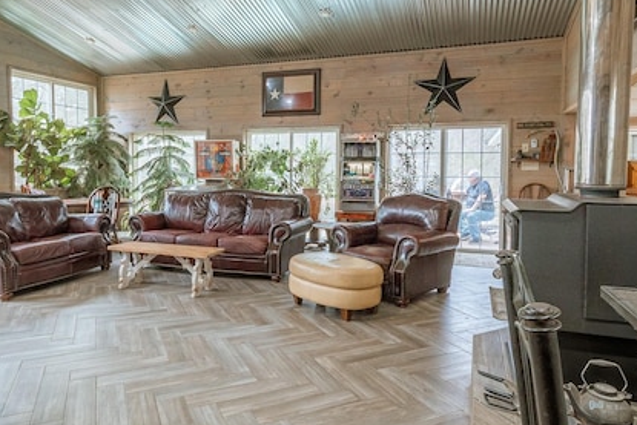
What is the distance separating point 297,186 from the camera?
776 centimetres

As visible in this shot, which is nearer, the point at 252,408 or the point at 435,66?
the point at 252,408

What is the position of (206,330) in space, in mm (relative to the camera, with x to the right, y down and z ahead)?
(-843, 882, 3491)

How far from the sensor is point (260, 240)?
5183mm

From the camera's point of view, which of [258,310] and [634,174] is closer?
[258,310]

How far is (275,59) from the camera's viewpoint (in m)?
7.66

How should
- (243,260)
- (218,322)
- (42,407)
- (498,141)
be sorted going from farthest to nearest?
(498,141), (243,260), (218,322), (42,407)

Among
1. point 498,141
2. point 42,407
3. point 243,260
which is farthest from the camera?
point 498,141

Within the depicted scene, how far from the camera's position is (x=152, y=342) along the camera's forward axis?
3207mm

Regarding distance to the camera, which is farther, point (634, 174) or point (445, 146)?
point (445, 146)

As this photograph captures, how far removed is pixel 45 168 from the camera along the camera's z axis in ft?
22.9

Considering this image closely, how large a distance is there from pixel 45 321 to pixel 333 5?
4.83 m

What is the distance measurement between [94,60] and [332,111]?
443cm

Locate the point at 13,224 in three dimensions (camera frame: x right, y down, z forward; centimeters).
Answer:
(-321, 13, 477)

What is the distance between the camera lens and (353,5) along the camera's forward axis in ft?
19.5

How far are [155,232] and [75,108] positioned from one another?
444 cm

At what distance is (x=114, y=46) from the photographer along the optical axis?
762 centimetres

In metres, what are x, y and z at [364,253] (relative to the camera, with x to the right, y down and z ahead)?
(0.43, 0.39, 4.50)

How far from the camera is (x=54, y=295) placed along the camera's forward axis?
4334 millimetres

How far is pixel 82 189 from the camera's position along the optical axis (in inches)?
305

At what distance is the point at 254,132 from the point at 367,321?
5.03 metres

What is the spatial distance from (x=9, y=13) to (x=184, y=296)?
18.1 ft

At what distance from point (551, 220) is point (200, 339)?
234 cm
